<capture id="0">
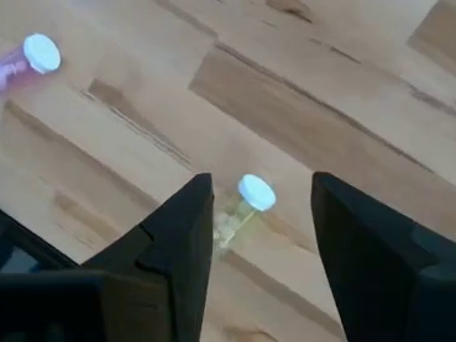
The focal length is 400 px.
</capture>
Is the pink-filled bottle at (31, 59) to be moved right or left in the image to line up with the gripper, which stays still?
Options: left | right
right
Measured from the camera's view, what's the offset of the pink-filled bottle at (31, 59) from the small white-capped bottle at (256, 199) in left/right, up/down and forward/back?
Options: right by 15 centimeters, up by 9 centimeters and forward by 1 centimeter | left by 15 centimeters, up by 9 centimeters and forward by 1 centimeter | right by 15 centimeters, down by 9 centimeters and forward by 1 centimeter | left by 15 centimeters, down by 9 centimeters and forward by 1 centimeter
left by 15 centimeters, up by 9 centimeters and forward by 1 centimeter
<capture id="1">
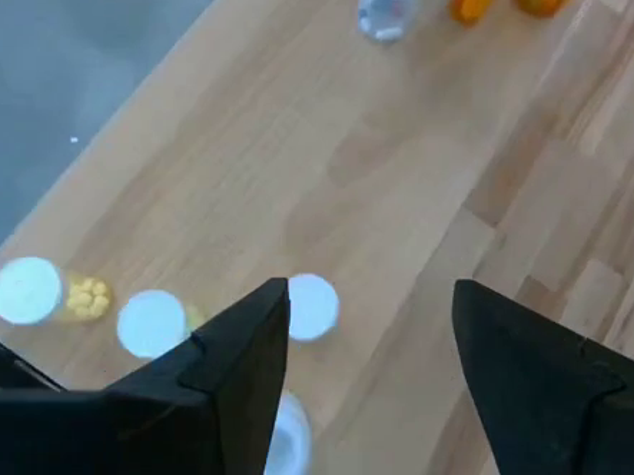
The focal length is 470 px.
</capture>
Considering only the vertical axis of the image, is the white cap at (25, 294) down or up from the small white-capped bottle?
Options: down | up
down
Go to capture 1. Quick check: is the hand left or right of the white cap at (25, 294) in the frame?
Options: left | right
right
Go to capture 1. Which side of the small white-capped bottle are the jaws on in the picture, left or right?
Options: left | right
left
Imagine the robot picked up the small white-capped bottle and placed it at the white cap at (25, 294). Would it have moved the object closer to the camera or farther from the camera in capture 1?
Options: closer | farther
closer
